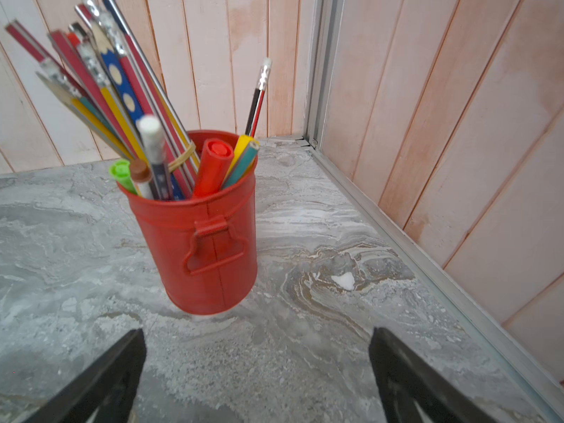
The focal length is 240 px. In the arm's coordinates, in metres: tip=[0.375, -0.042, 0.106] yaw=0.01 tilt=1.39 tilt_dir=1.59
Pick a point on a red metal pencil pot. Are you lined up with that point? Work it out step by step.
Red metal pencil pot: pixel (205, 249)
Going straight down, the gripper lands at: (266, 419)
Error right in the picture ≈ -0.036 m
Error up in the picture ≈ 0.060 m
Picture right, in the arm's axes = (cos(yaw), sin(yaw)) = (cos(0.01), sin(0.01)) = (1.000, 0.010)
Picture up, in the arm's axes = (-sin(yaw), cos(yaw)) = (-0.010, 1.000)
Move = error right · picture right + error up · picture up = -0.036 · (1.000, 0.010) + 0.060 · (-0.010, 1.000) = (-0.037, 0.060) m
Target = tip + move = (0.375, -0.042) + (-0.037, 0.060) = (0.338, 0.018) m
Length of the move = √((-0.037)² + 0.060²) = 0.070 m
Lined up (within 0.02 m)? 0.070 ≥ 0.02, so no
